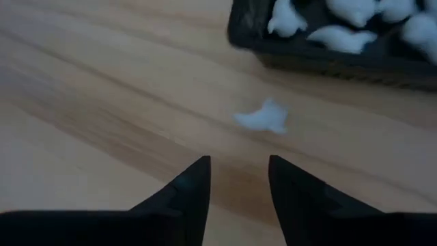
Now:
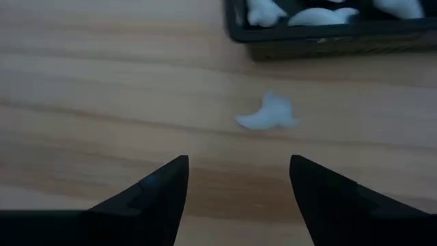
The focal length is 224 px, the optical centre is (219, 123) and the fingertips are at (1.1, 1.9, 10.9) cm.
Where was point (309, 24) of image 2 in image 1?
[325, 42]
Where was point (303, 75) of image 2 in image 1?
[306, 89]
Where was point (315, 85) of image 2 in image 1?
[315, 102]
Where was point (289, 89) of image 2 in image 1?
[289, 99]
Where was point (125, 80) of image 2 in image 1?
[151, 58]
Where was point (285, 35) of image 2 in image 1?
[285, 50]
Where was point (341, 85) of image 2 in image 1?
[341, 108]
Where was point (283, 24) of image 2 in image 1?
[299, 37]
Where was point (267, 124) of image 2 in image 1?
[259, 126]
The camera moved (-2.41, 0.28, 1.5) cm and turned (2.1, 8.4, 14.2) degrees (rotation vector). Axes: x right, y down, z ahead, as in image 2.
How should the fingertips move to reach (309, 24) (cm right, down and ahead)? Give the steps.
In image 1: (325, 42)
Lens distortion: small
Corrected for the turn = (325, 42) rotated by (-2.1, -8.4, -14.2) degrees = (266, 37)
Disparity in x = 266 - 309 = -43 px
Pixels from centre = 266 - 219 = 47 px
Depth = (focal length × move right - pixels from centre × move ahead) / disparity = (224 × (-2.41) - 47 × 1.5) / (-43) = (-539.84 - 70.5) / (-43) = -610.34 / (-43) = 14.2 cm
Right of the camera ≈ 5.8 cm
Down from the camera ≈ -6.4 cm
Offset = (right, down, depth) - fingertips = (5.8, -6.4, 14.2) - (1.1, 1.9, 10.9) = (4.7, -8.3, 3.3) cm
Between the fingers? no
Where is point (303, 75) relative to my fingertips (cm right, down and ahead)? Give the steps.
In image 1: (306, 89)
Lens distortion: small
Corrected for the turn = (306, 89) rotated by (-2.1, -8.4, -14.2) degrees = (261, 83)
Disparity in x = 261 - 303 = -42 px
Pixels from centre = 261 - 219 = 42 px
Depth = (focal length × move right - pixels from centre × move ahead) / disparity = (224 × (-2.41) - 42 × 1.5) / (-42) = (-539.84 - 63) / (-42) = -602.84 / (-42) = 14.4 cm
Right of the camera = (x - centre x) × depth / focal length = (303 - 219) × 14.4 / 224 = 5.4 cm
Down from the camera = (y - centre y) × depth / focal length = (75 - 123) × 14.4 / 224 = -3.1 cm
Offset = (right, down, depth) - fingertips = (5.4, -3.1, 14.4) - (1.1, 1.9, 10.9) = (4.3, -5.0, 3.5) cm
Between the fingers? no
